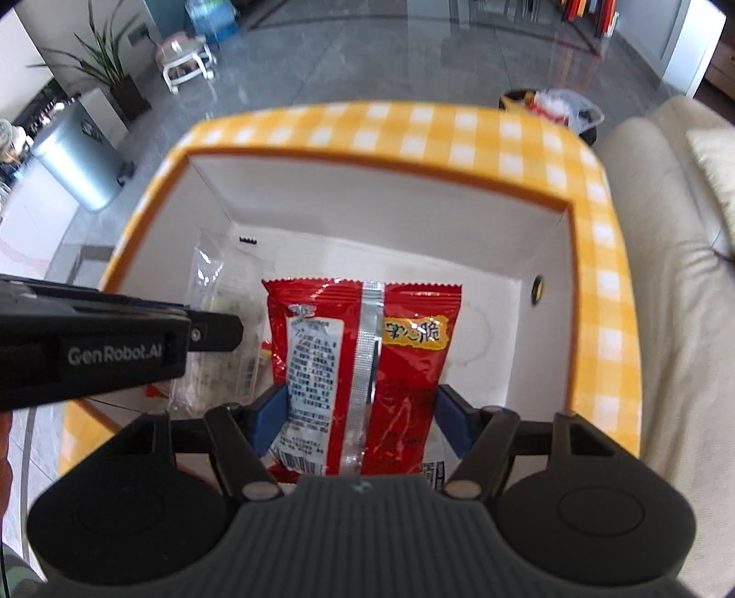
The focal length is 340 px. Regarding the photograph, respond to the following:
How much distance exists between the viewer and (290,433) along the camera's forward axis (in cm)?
13.6

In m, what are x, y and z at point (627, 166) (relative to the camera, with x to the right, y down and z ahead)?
(0.464, -0.253, 0.431)

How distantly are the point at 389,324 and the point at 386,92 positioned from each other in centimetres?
119.1

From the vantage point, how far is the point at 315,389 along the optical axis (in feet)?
0.447

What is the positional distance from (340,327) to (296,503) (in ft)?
0.302

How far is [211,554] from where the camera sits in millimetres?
38

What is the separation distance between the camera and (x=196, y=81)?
50.31 inches

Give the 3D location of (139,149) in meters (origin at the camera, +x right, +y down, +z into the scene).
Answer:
(-0.935, -0.674, 1.104)

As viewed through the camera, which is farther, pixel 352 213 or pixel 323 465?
pixel 352 213

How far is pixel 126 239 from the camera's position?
20.5 cm

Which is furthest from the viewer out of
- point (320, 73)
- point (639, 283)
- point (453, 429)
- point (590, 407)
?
point (320, 73)

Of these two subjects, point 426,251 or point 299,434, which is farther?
point 426,251

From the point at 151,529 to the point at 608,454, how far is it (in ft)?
0.315

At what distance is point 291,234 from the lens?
1.055 feet

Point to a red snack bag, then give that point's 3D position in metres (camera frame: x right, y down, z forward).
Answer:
(404, 348), at (0.017, 0.015, 0.137)

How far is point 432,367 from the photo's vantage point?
13.6cm

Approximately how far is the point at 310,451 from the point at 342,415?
0.070 feet

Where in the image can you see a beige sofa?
(679, 284)

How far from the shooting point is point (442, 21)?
131.1 centimetres
